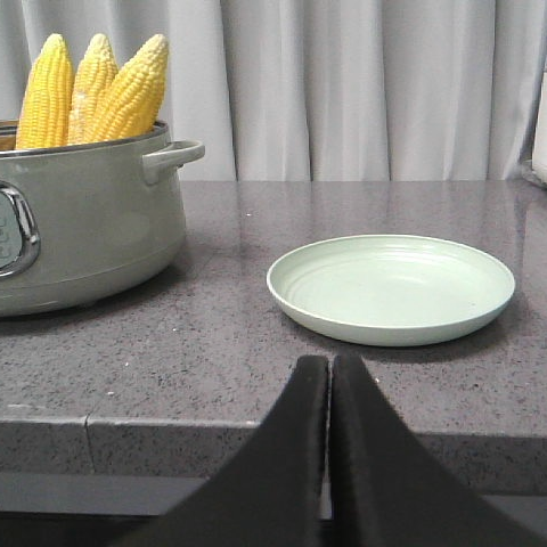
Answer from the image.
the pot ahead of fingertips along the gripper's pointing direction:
0.301 m
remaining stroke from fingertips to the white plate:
0.331 m
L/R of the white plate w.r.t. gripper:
right
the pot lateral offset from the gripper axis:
left by 0.187 m
